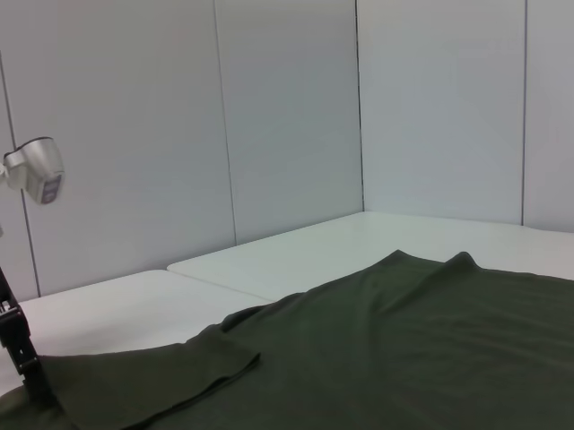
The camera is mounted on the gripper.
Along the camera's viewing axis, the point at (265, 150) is 117.2 cm out.
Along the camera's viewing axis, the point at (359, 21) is 130.1 cm out.
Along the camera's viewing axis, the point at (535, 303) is 66.8 cm out.
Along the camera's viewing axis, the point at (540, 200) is 105.8 cm out.
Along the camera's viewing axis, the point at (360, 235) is 112.9 cm out.
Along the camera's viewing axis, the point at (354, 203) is 137.8 cm out.
